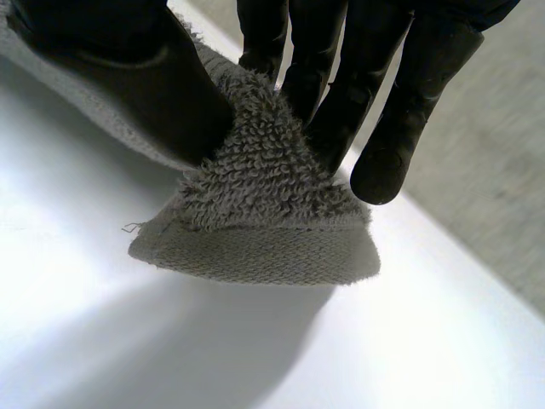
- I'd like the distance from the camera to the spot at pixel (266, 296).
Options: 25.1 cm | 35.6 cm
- 25.1 cm
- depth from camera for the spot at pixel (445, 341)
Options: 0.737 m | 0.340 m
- 0.340 m
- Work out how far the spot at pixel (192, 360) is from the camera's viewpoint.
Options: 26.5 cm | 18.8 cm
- 18.8 cm
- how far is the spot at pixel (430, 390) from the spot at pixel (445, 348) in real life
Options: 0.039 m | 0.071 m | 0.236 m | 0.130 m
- 0.071 m
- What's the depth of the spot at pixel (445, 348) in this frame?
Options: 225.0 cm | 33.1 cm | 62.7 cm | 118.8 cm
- 33.1 cm
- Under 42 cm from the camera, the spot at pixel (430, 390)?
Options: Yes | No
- Yes
